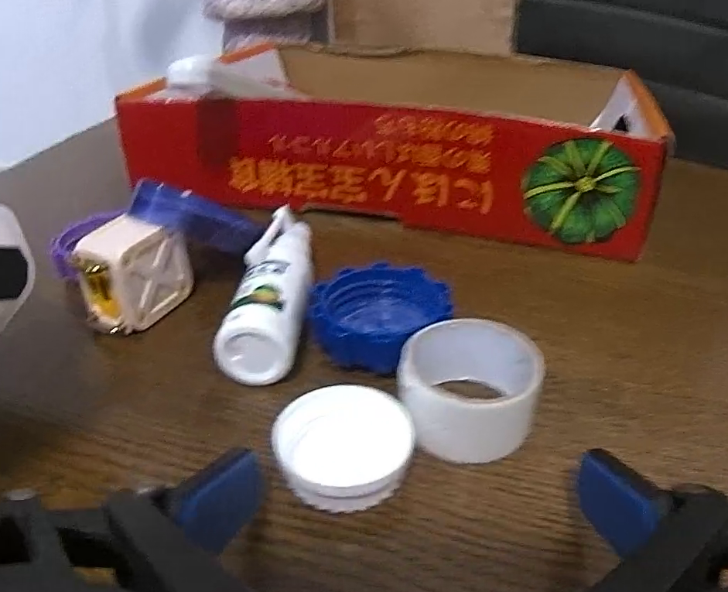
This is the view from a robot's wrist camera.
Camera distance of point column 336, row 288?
The camera is 0.227 m from point column 336, row 288.
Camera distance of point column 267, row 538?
The camera is 0.151 m from point column 267, row 538.
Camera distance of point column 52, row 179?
The camera is 0.420 m from point column 52, row 179.
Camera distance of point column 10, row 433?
The camera is 0.184 m from point column 10, row 433.
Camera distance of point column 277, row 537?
The camera is 0.151 m from point column 277, row 537.
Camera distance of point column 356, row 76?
The camera is 0.498 m from point column 356, row 76.
